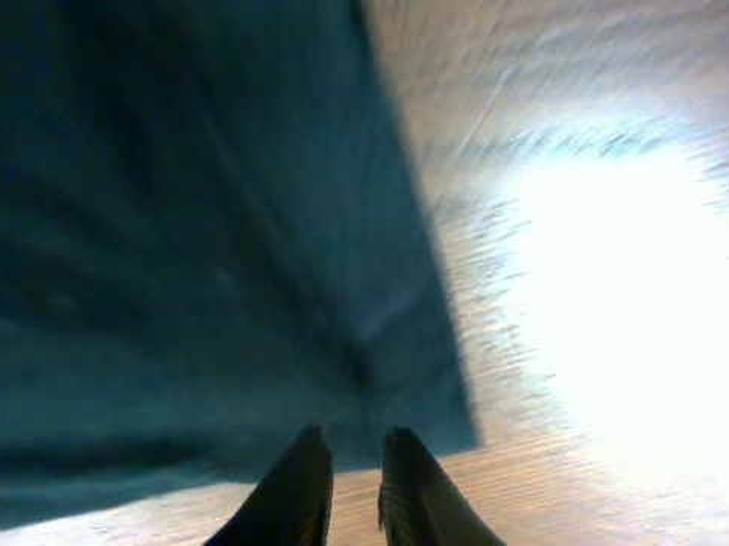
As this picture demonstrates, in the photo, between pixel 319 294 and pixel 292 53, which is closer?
pixel 292 53

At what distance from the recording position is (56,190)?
0.271ft

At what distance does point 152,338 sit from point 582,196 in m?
0.09

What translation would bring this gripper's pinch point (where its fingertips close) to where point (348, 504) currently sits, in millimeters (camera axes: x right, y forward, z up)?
(-3, 36, -27)

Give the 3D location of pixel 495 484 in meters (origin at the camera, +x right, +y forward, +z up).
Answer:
(0.035, 0.130, -0.056)

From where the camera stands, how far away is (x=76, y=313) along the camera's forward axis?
9.6 centimetres

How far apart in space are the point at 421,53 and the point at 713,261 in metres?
0.07

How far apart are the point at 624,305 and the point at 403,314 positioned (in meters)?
0.04

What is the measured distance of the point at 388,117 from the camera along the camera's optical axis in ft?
0.26

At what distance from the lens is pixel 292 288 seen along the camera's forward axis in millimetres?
95

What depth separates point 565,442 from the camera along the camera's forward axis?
0.401ft

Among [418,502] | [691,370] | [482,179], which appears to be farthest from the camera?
[691,370]

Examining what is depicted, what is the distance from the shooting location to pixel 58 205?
0.08 metres

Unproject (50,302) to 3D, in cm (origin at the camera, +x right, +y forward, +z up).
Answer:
(-6.1, 9.4, -0.6)

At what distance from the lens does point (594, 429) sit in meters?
0.12

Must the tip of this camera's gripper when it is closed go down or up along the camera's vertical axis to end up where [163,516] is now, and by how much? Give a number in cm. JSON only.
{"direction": "down", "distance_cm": 3.1}

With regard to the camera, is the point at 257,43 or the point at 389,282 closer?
the point at 257,43

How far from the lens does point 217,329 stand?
0.327ft

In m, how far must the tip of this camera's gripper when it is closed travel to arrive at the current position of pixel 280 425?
0.03

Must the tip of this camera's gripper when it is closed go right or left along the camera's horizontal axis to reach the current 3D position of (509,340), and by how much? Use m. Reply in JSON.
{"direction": "right", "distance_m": 0.032}

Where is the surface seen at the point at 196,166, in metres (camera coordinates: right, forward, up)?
(-0.028, 0.082, 0.018)

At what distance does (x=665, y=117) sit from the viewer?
0.265 ft

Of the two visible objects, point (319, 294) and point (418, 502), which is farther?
point (319, 294)

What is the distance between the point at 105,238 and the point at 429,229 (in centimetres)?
5.8

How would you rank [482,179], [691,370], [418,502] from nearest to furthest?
[418,502] → [482,179] → [691,370]

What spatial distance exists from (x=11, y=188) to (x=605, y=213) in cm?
10.4

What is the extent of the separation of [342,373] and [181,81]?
6.5 cm
